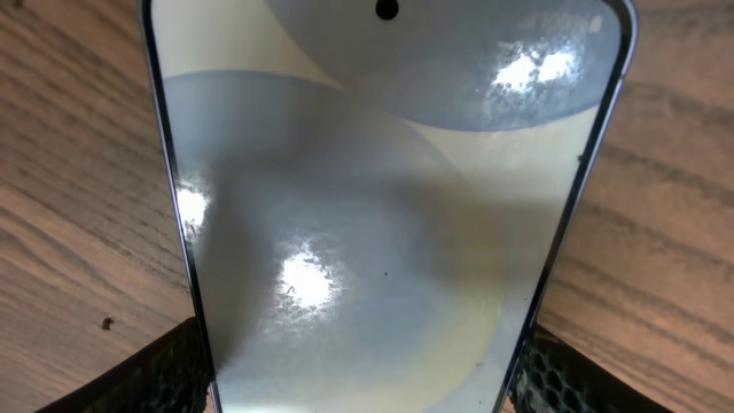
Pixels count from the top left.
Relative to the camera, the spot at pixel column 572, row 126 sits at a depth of 63 millimetres.
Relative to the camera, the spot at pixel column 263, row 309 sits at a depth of 82 millimetres.
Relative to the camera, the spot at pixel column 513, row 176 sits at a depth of 67 millimetres.
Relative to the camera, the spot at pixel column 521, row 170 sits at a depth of 67 millimetres.
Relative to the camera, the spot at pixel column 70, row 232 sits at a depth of 87 millimetres.
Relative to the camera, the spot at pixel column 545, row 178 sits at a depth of 67 millimetres.
